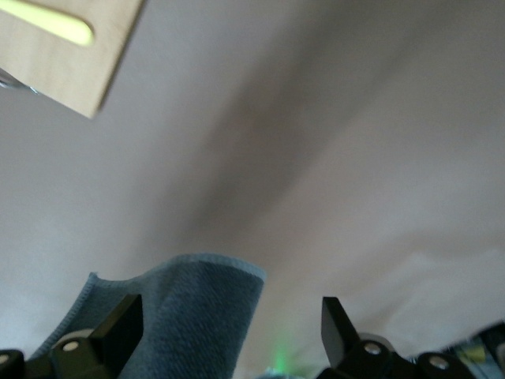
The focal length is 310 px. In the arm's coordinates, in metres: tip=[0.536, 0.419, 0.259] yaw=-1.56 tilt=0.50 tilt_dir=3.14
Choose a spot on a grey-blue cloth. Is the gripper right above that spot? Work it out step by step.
Grey-blue cloth: pixel (200, 298)
Where the gripper would land: (236, 271)
Offset right in the picture ≈ -0.019 m
Offset up in the picture ≈ -0.001 m
Picture right, in the arm's axes = (cos(yaw), sin(yaw)) = (cos(-1.56), sin(-1.56)) = (0.011, -1.000)
Picture up, in the arm's axes = (-sin(yaw), cos(yaw)) = (1.000, 0.011)
Move = offset right × picture right + offset up × picture up = -0.019 × (0.011, -1.000) + (-0.001) × (1.000, 0.011) = (-0.001, 0.019) m
Target = tip + move = (0.536, 0.419) + (-0.001, 0.019) = (0.535, 0.438) m
Distance to move = √((-0.001)² + 0.019²) = 0.019 m
Lined up (within 0.02 m)? 0.019 < 0.02, so yes
